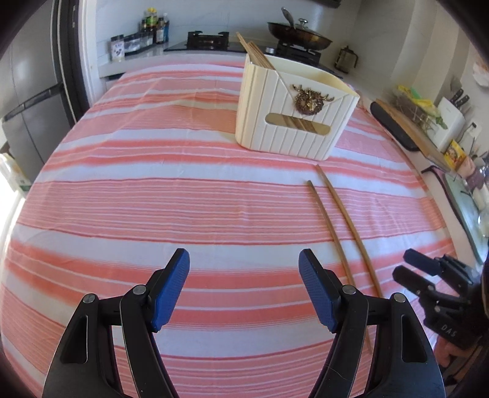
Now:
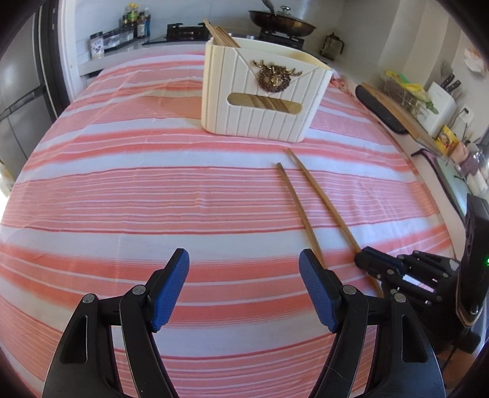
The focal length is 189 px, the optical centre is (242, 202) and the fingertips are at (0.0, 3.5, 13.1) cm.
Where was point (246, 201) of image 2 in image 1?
[283, 216]
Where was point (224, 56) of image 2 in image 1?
[266, 78]
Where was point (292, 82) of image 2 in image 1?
[324, 106]
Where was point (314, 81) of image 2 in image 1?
[343, 106]
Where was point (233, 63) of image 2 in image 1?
[274, 85]
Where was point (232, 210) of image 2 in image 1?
[271, 223]
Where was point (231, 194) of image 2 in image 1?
[269, 208]
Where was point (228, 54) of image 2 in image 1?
[270, 77]
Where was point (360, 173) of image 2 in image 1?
[377, 190]
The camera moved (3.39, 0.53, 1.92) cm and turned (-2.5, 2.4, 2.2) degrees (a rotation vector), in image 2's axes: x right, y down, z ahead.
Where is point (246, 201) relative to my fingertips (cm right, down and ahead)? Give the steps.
In image 1: (283, 216)
Lens distortion: small
Corrected for the turn = (283, 216) rotated by (2.5, -2.4, -2.2) degrees = (275, 206)
Disparity in x = 275 - 246 = 29 px
Pixels from centre = 275 - 242 = 33 px
Depth = (focal length * move right - pixels from centre * move ahead) / disparity = (189 * 3.39 - 33 * 1.92) / 29 = (640.71 - 63.36) / 29 = 577.35 / 29 = 19.9 cm
Right of the camera = (x - centre x) * depth / focal length = (246 - 242) * 19.9 / 189 = 0.4 cm
Down from the camera = (y - centre y) * depth / focal length = (201 - 202) * 19.9 / 189 = -0.1 cm
From the fingertips = (right, down, depth) - fingertips = (0.4, -0.1, 19.9) - (0.0, 3.5, 13.1) = (0.4, -3.6, 6.8) cm
If I closed now, would that point be between the fingertips? no
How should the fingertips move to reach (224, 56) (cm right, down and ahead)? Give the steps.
In image 1: (266, 78)
Lens distortion: too large to triangulate
Depth by eye ~ 15.9 cm
Right of the camera ~ -2.0 cm
Down from the camera ~ -15.8 cm
From the fingertips = (right, down, depth) - fingertips = (-2.0, -15.8, 15.9) - (0.0, 3.5, 13.1) = (-2.0, -19.3, 2.8) cm
If I closed now, would that point be between the fingertips? no
